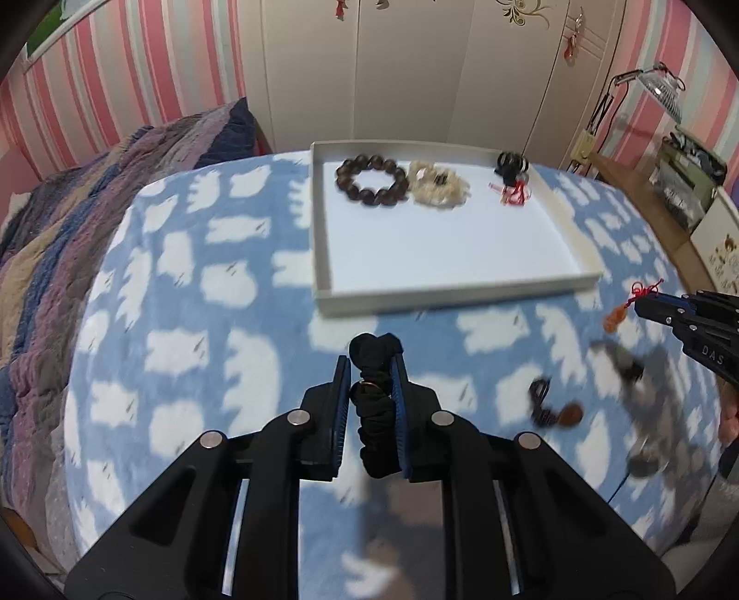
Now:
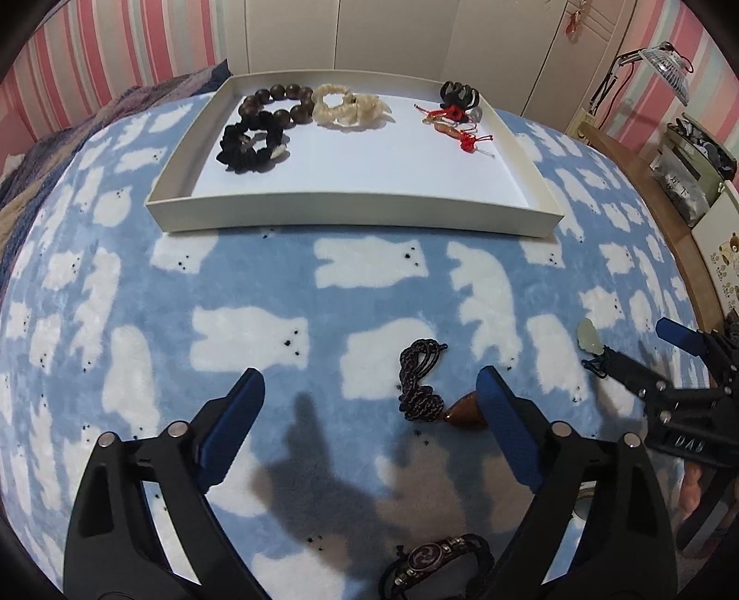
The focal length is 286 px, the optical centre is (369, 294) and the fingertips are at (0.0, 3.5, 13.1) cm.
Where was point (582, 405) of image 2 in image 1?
[622, 403]
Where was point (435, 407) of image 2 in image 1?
[551, 418]
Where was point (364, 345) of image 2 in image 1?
[506, 388]
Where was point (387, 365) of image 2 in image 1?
[521, 397]
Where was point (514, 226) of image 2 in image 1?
[572, 286]
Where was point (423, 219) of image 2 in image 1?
[523, 293]
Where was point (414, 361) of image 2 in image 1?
[536, 392]
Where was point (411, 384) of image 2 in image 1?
[537, 407]
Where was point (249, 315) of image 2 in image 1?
[432, 380]
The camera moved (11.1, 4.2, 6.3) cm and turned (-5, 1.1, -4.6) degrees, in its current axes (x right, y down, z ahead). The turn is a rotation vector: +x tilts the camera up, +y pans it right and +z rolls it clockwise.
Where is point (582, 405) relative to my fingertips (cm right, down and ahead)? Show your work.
In image 1: (622, 403)
Lens distortion: too large to triangulate
Depth ≈ 15.9 cm
Right of the camera ≈ 16.1 cm
Down from the camera ≈ 8.4 cm
Offset = (right, down, depth) − fingertips = (16.1, 8.4, 15.9) − (0.0, 3.5, 13.1) = (16.1, 4.9, 2.8) cm
Between the fingers? no
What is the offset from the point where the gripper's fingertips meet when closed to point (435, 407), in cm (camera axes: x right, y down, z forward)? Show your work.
In image 1: (551, 418)
Lens distortion: too large to triangulate
Depth ≈ 13.9 cm
Right of the camera ≈ 3.5 cm
Down from the camera ≈ 6.0 cm
Offset = (right, down, depth) − fingertips = (3.5, 6.0, 13.9) − (0.0, 3.5, 13.1) = (3.5, 2.5, 0.8) cm
Between the fingers? no
